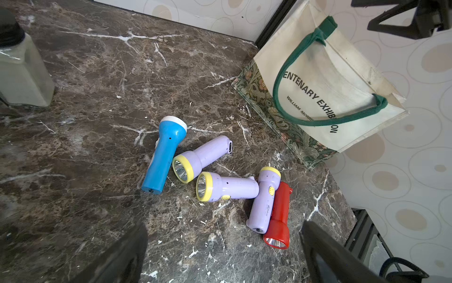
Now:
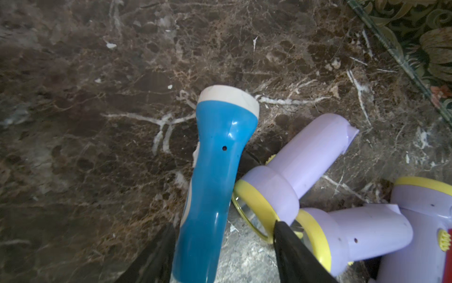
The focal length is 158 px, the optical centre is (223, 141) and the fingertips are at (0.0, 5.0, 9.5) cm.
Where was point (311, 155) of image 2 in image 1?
[210, 148]
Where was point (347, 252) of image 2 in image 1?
[221, 187]
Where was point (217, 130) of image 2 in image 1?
[167, 130]
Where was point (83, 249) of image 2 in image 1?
[92, 183]
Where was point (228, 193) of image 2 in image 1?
[171, 157]
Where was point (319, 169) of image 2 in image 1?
[214, 156]
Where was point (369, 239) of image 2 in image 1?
[235, 185]
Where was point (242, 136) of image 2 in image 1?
[179, 135]
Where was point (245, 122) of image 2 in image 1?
[179, 130]
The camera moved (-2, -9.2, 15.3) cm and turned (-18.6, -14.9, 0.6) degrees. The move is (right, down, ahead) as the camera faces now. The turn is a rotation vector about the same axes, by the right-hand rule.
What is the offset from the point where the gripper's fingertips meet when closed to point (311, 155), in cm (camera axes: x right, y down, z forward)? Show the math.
In image 1: (210, 148)
Lens distortion: small
Corrected for the turn = (210, 148) rotated by (18.6, 14.9, -0.6) degrees = (252, 95)
Shift in y = 95 - 155 = -60 px
Pixels from centre = 95 - 141 = -46 px
Depth = (focal length × move down - pixels from centre × move ahead) / shift = (158 × (-9.2) - (-46) × 15.3) / (-60) = (-1453.6 - (-703.8)) / (-60) = -749.8 / (-60) = 12.5 cm
Right of the camera = (x - centre x) × depth / focal length = (311 - 223) × 12.5 / 158 = 7.0 cm
Down from the camera = (y - centre y) × depth / focal length = (155 - 141) × 12.5 / 158 = 1.1 cm
Offset = (right, down, depth) - fingertips = (7.0, 1.1, 12.5) - (0.0, 5.0, 9.5) = (7.0, -3.9, 3.0) cm
Between the fingers? no
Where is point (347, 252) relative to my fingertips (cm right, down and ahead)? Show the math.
In image 1: (221, 187)
Lens distortion: small
Corrected for the turn = (221, 187) rotated by (18.6, 14.9, -0.6) degrees = (263, 135)
Shift in y = 135 - 252 = -117 px
Pixels from centre = 135 - 141 = -6 px
Depth = (focal length × move down - pixels from centre × move ahead) / shift = (158 × (-9.2) - (-6) × 15.3) / (-117) = (-1453.6 - (-91.8)) / (-117) = -1361.8 / (-117) = 11.6 cm
Right of the camera ≈ 9.1 cm
Down from the camera ≈ 7.6 cm
Offset = (right, down, depth) - fingertips = (9.1, 7.6, 11.6) - (0.0, 5.0, 9.5) = (9.1, 2.6, 2.1) cm
Between the fingers? no
